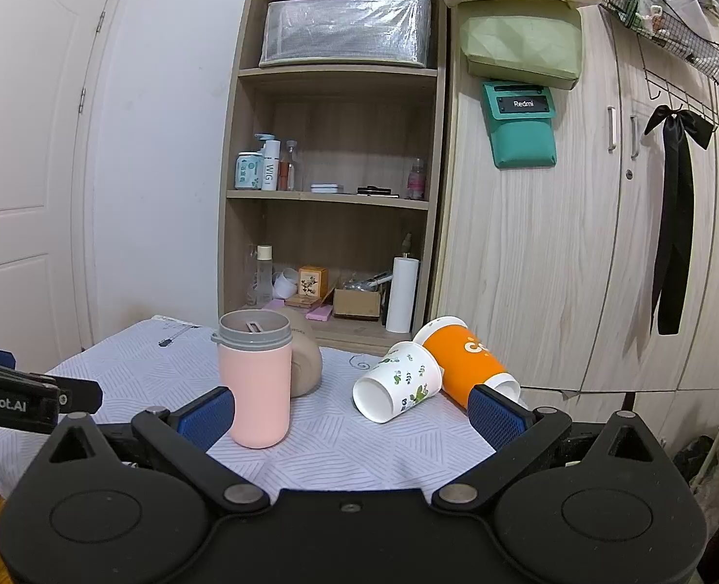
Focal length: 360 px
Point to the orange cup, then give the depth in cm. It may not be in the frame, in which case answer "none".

[466, 359], 38.4 cm

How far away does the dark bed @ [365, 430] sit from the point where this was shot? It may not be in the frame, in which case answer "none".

none

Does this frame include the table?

Yes

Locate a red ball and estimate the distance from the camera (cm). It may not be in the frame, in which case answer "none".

none

